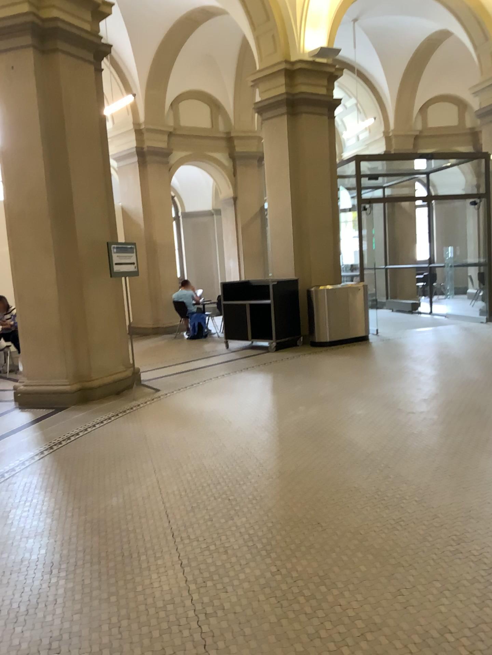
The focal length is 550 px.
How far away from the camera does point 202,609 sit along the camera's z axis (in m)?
2.33

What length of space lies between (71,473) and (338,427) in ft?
7.03

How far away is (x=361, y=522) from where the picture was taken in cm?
299

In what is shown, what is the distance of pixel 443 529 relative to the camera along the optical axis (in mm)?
2850

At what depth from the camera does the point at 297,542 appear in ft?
9.26

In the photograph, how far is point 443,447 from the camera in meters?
3.97

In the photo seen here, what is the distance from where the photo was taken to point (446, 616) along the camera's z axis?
7.17ft

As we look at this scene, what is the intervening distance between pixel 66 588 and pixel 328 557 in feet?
4.08

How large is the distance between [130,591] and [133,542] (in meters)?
0.45

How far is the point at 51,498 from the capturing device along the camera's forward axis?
3572 millimetres

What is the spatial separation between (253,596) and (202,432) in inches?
95.4

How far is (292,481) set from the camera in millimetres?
3611

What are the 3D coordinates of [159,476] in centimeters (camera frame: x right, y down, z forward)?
(-62, 106, 384)

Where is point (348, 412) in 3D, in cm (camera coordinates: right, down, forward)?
(92, 79, 498)

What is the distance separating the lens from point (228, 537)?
2924 mm

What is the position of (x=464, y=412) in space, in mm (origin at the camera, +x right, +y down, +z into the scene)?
(1858, 741, 4691)
